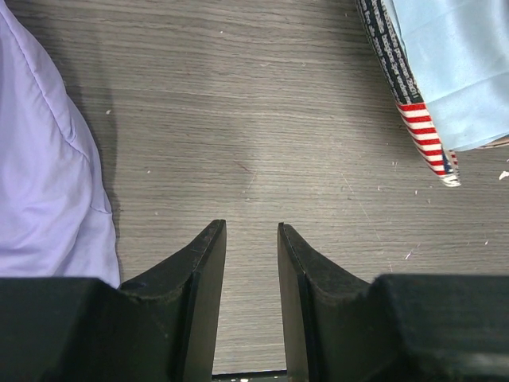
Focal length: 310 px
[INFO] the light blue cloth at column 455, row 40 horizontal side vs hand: right
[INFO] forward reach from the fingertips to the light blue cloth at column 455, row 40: 0.12 m
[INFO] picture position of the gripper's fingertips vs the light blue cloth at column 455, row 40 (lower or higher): lower
